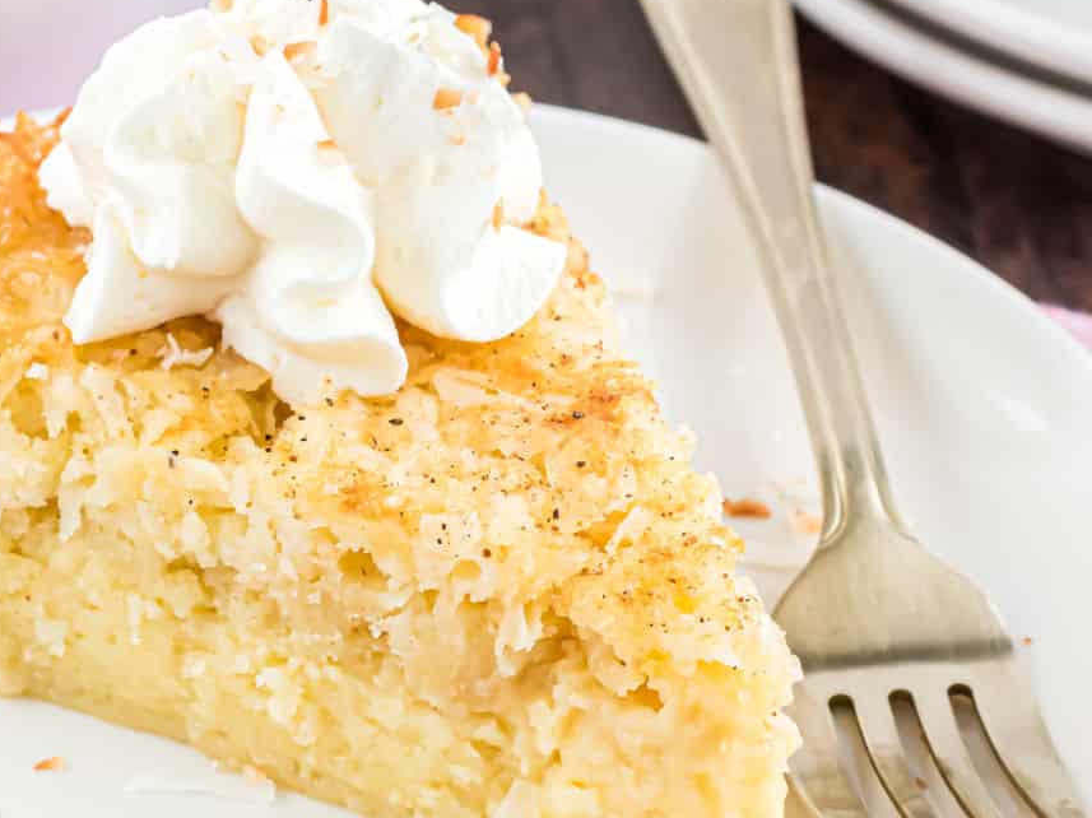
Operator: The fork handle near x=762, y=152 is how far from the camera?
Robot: about 17.5 in
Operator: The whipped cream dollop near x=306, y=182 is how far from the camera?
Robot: about 15.0 in
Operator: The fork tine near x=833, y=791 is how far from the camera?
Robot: about 14.4 in
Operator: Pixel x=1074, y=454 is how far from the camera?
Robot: about 15.9 in
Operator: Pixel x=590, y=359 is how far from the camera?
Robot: about 15.3 in
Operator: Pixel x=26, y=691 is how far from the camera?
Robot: about 15.3 in
